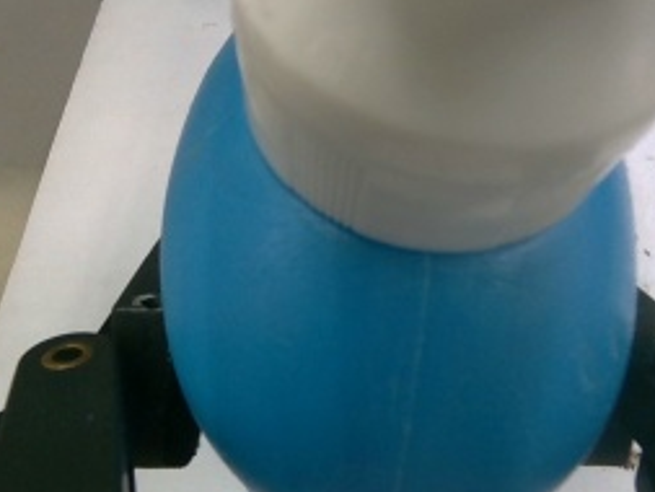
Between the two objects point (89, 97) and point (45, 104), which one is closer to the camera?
point (89, 97)

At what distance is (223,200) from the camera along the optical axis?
6.3 centimetres

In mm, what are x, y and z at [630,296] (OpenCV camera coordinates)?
(38, 6, 72)

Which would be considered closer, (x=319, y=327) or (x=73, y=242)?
(x=319, y=327)

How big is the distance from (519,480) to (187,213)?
1.98 inches

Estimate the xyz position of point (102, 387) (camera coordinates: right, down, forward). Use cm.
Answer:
(-2.6, 1.6, 6.5)

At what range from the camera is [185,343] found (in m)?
0.069

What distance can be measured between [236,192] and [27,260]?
202mm

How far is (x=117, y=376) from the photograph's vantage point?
6.8cm

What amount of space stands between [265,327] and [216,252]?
0.40 inches

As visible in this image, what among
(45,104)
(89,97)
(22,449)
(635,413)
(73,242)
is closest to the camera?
(22,449)

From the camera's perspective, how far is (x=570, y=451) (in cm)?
7.0

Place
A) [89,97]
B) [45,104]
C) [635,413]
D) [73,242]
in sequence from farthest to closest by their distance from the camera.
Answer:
[45,104] → [89,97] → [73,242] → [635,413]

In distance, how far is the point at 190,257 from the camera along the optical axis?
0.218 feet

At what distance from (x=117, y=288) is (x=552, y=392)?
19.4cm

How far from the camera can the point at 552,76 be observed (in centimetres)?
4.6

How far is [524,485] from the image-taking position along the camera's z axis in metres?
0.069

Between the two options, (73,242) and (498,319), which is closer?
(498,319)

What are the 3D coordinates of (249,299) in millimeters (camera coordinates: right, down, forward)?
(-9, 6, 63)

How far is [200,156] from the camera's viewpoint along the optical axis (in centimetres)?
6.6

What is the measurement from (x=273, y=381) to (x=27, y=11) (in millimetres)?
1314

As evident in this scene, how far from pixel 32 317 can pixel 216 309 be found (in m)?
0.186

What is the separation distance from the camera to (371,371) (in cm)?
6.2
